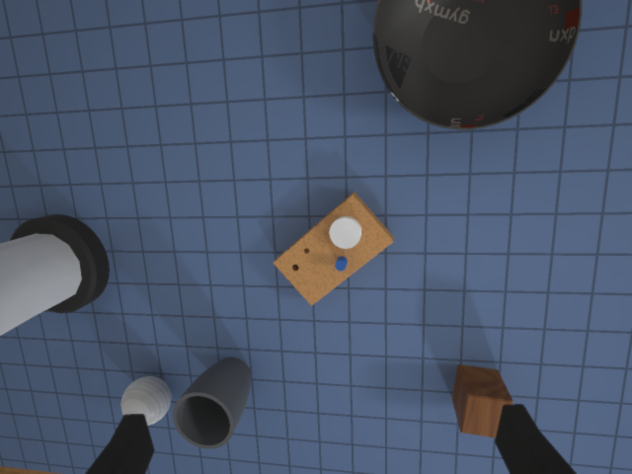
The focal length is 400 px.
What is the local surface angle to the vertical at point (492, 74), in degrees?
About 63 deg.

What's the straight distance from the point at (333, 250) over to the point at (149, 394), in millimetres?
About 212 mm.

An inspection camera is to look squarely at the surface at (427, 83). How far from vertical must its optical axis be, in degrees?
About 28 deg.

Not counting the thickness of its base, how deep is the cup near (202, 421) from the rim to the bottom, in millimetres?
About 58 mm.

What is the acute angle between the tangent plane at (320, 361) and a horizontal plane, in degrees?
About 0 deg.

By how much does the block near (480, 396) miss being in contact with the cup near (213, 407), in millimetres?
About 171 mm.

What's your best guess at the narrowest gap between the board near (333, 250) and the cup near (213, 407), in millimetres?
About 89 mm.

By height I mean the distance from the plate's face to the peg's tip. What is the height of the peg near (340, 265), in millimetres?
About 12 mm.

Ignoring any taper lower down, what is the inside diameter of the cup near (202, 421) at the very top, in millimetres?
About 44 mm.

